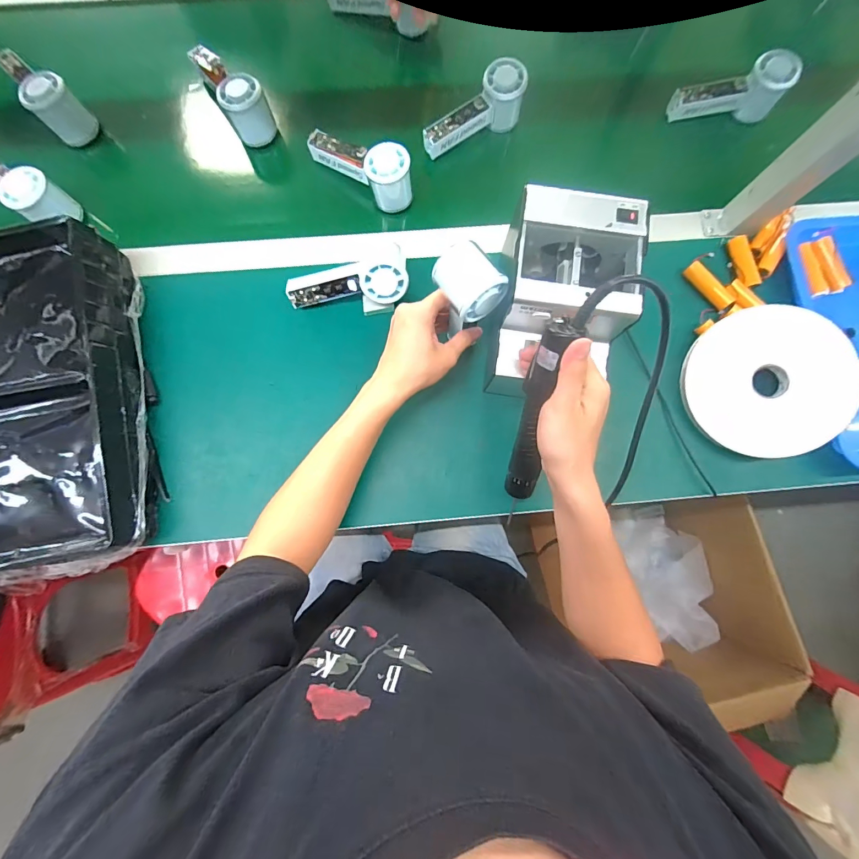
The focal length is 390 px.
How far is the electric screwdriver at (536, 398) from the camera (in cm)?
38.6
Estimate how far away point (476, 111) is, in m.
0.513
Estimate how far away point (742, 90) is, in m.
0.526
